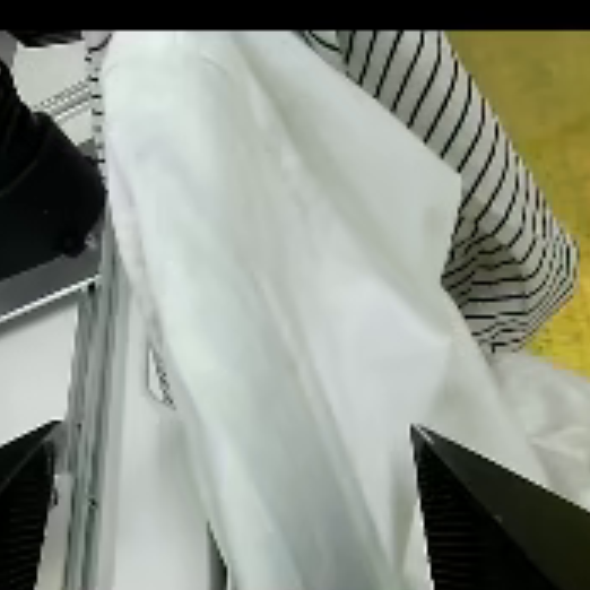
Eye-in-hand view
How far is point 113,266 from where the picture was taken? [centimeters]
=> From the viewpoint of this photo, point 113,266 is 57.3 cm away.
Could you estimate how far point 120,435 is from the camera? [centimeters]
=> The z-distance from the camera to point 120,435 is 46.5 cm.
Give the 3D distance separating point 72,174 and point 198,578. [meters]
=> In the real scene, point 72,174 and point 198,578 are separated by 0.336 m, point to point.
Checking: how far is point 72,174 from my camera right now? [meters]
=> The estimated depth of point 72,174 from the camera is 0.588 m.
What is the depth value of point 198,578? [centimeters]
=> From where the picture was taken, point 198,578 is about 37.8 cm away.
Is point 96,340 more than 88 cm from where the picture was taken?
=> no
